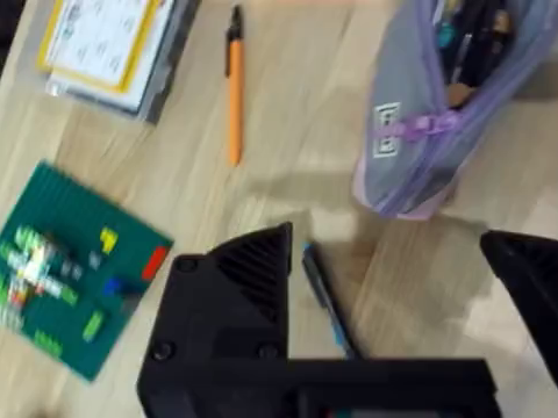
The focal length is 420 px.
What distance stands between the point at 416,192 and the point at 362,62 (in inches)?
5.60

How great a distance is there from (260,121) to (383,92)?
11.8 centimetres

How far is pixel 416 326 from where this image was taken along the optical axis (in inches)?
14.03

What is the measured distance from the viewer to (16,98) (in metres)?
0.437

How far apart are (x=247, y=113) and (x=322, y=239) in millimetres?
135

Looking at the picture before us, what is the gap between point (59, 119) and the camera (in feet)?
1.400

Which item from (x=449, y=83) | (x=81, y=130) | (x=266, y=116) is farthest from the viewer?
(x=81, y=130)

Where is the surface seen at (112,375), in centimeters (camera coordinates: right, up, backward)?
(-15.9, -15.9, -40.7)

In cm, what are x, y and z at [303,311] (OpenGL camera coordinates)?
(2.2, -9.1, -37.4)

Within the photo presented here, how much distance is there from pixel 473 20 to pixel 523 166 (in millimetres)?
125

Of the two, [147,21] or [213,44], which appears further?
[213,44]

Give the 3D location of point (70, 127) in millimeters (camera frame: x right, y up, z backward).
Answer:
(-205, 80, -424)

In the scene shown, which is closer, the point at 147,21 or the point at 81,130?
the point at 147,21

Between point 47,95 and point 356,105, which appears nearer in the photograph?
point 356,105

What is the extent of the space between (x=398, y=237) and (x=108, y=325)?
0.919ft

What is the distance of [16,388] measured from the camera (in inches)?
16.81

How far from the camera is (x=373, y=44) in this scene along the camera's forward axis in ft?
1.216

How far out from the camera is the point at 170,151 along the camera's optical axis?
40.3 centimetres

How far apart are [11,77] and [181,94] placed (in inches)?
7.33

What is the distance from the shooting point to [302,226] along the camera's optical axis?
0.377 meters

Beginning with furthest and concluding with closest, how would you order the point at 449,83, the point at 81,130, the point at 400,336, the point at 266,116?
the point at 81,130 → the point at 266,116 → the point at 400,336 → the point at 449,83

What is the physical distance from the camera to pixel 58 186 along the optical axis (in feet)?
1.380

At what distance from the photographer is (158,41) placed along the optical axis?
36.9 cm
